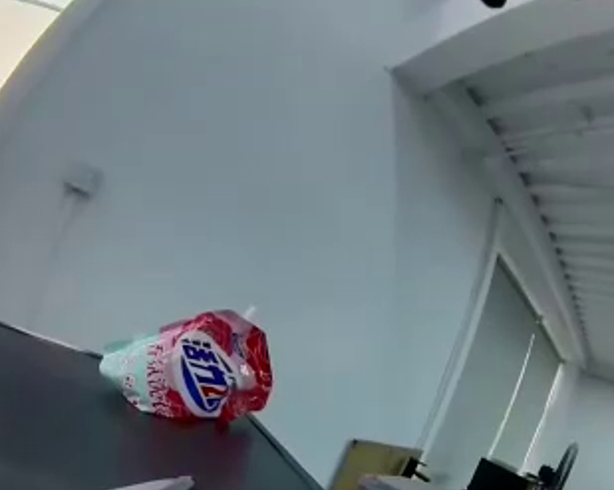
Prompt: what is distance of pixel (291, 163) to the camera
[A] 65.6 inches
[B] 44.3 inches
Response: [B] 44.3 inches

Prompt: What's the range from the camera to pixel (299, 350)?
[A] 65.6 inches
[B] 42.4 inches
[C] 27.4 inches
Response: [B] 42.4 inches

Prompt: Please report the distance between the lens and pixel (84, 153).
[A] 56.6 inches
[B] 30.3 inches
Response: [B] 30.3 inches

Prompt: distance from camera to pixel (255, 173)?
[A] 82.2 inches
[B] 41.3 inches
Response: [B] 41.3 inches

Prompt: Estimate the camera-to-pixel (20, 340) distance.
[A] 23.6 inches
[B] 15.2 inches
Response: [B] 15.2 inches

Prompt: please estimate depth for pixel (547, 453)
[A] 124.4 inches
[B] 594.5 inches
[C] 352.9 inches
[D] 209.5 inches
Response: [A] 124.4 inches

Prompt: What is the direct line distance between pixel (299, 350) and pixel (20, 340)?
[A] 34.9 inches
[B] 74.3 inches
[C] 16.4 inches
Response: [A] 34.9 inches

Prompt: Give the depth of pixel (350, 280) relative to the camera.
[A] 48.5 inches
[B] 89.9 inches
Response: [A] 48.5 inches

